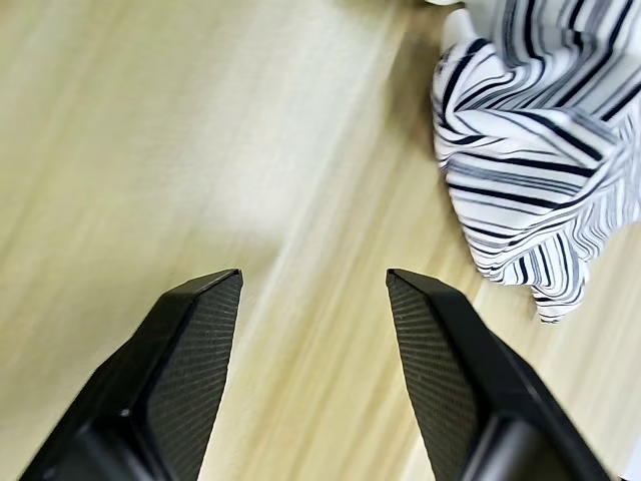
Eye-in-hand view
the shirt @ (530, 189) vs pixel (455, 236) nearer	shirt @ (530, 189)
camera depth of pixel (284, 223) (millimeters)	132
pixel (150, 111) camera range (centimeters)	10
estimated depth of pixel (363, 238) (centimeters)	15
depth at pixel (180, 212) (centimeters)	11
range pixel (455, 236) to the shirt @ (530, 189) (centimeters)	5
